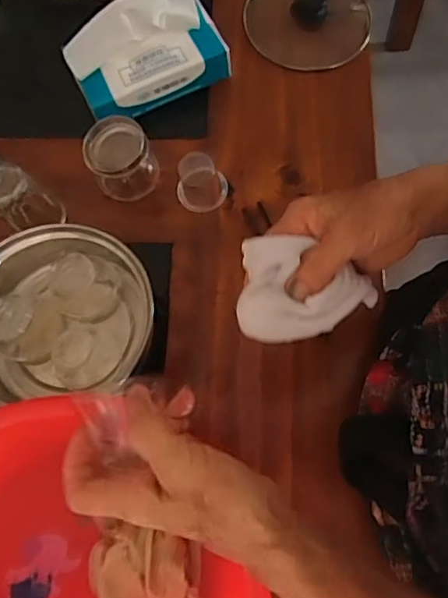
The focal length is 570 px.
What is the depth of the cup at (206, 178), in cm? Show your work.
Opposite edges: (201, 151), (201, 214)
Real size ≈ 6.5 cm
Apparent size = 214 − 151 = 63 px
Depth = focal length × real size / apparent size = 570 × 6.5 / 63 = 58.8 cm
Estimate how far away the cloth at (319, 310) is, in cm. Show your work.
Opposite edges: (239, 295), (378, 295)
Real size ≈ 8.8 cm
Apparent size = 378 − 239 = 139 px
Depth = focal length × real size / apparent size = 570 × 8.8 / 139 = 36.1 cm
